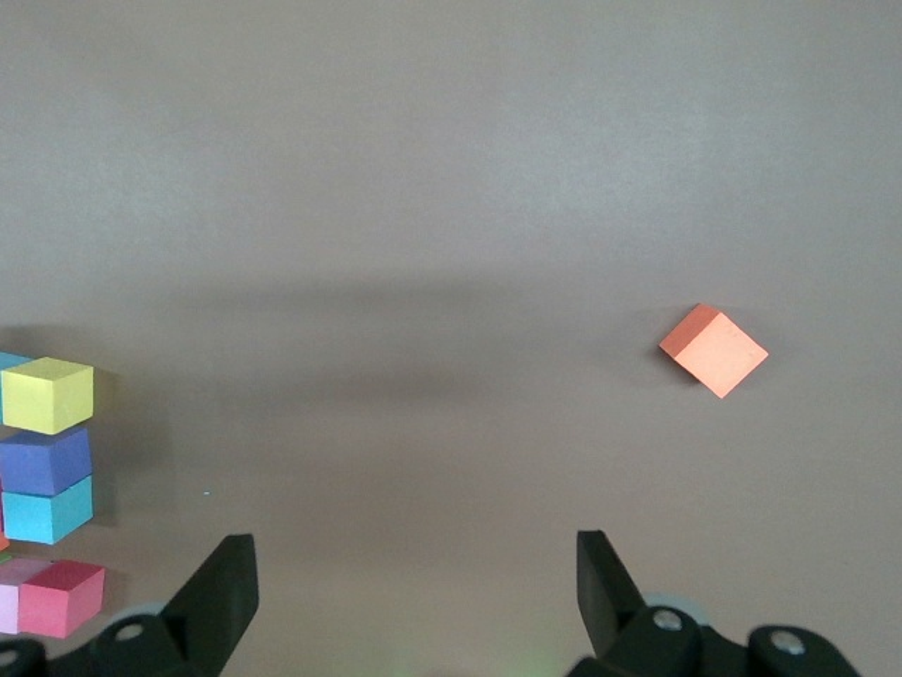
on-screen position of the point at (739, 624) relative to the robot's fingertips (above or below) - Below.
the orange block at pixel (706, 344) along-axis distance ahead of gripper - 14 in.
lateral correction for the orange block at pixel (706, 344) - Right.
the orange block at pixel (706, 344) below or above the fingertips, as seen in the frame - Above.
